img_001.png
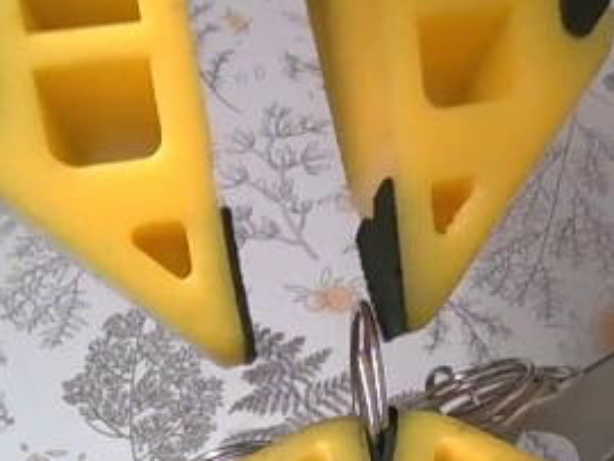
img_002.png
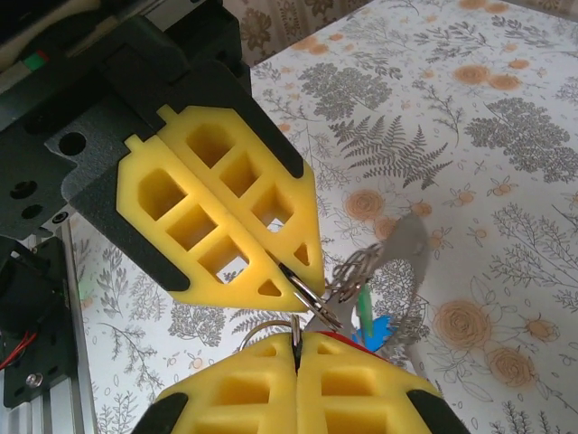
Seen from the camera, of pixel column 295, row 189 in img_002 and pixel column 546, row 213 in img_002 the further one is pixel column 546, row 213 in img_002.
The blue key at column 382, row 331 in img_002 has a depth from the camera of 11.5 inches.
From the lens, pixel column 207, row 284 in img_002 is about 3.5 inches away.
